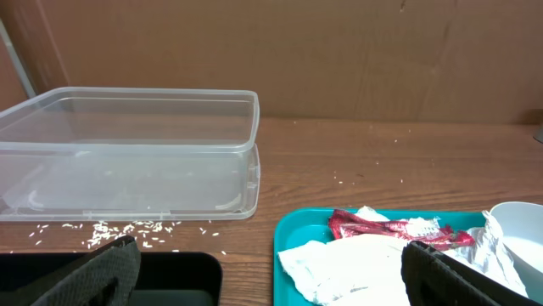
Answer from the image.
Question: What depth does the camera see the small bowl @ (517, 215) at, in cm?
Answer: Depth: 30.8 centimeters.

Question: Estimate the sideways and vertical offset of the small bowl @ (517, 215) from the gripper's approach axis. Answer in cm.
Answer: The gripper should go 27.8 centimeters to the right and 12.6 centimeters down.

